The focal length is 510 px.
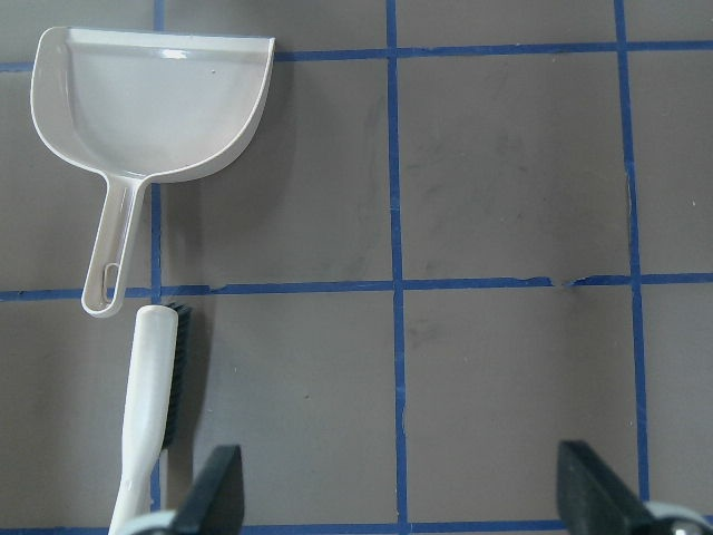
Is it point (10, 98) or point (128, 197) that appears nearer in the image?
point (128, 197)

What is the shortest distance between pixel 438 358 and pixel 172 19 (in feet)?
1.452

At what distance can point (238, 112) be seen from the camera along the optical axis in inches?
20.72

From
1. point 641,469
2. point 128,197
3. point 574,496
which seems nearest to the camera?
point 574,496

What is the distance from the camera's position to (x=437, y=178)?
521mm

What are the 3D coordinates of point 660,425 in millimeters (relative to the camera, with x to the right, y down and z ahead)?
(292, 159, 505)

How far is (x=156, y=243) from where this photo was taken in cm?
52.2

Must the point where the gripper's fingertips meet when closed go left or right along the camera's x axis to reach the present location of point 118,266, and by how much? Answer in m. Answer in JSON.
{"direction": "left", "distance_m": 0.226}

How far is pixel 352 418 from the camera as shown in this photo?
511mm

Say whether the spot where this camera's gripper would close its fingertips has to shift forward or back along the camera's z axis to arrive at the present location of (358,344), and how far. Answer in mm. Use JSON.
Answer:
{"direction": "forward", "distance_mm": 354}

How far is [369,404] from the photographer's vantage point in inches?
20.12

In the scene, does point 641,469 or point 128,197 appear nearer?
point 128,197

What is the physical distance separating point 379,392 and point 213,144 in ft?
0.991

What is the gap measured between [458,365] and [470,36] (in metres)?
0.335

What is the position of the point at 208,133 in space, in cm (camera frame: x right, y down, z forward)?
(-15.7, -13.4, 52.6)

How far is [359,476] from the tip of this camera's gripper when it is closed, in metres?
0.379

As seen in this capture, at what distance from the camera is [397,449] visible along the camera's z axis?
508 millimetres

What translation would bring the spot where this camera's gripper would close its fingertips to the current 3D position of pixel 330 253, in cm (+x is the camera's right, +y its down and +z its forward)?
(-4.4, -7.1, 35.9)

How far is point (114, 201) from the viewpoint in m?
0.461

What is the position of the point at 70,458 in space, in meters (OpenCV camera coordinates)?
(-0.293, 0.195, 0.513)

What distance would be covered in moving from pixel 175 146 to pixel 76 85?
0.123m

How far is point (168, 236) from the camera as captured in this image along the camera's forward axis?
522 millimetres

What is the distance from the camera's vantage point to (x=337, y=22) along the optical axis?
1.742 feet

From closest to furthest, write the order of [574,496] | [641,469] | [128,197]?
[574,496], [128,197], [641,469]

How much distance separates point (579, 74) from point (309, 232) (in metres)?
0.320

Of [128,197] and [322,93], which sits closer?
[128,197]

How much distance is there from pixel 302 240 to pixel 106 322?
214 millimetres
